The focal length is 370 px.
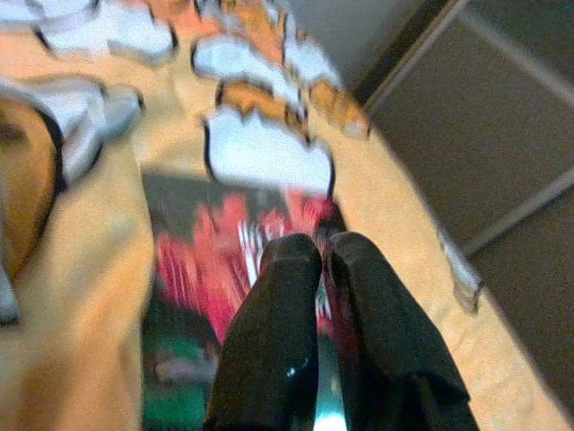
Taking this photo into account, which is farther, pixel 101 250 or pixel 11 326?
pixel 101 250

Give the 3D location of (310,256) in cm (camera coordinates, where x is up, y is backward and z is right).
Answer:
(-1.0, -8.4, 0.4)

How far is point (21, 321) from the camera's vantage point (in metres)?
0.139

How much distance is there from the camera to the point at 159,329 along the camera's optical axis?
0.162 meters

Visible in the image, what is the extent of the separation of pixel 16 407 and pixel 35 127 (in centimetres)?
13.9

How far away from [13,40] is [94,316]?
0.206 metres

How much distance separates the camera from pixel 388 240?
1.036 ft

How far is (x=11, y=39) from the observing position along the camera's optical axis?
238 millimetres

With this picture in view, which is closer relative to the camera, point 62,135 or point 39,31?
point 62,135

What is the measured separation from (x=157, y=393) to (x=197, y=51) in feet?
1.052

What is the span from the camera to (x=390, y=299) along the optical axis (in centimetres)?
6.8

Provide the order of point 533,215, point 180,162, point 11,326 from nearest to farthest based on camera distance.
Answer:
point 11,326
point 180,162
point 533,215

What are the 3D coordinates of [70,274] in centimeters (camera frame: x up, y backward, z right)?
(-2.7, -15.8, -9.8)

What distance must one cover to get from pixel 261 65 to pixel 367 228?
0.236 metres

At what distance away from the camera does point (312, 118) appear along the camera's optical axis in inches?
15.70

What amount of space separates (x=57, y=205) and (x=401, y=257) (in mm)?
252

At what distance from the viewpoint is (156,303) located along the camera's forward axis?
16.9 cm

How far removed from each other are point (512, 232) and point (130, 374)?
111.0 centimetres

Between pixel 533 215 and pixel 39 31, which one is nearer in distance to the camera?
pixel 39 31

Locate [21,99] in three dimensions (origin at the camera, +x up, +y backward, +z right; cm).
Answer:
(6.5, -20.2, -15.4)

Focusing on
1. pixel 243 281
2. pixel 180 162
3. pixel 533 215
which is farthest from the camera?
pixel 533 215

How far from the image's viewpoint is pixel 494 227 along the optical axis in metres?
1.038

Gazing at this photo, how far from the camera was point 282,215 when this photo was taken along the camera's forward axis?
0.253 meters
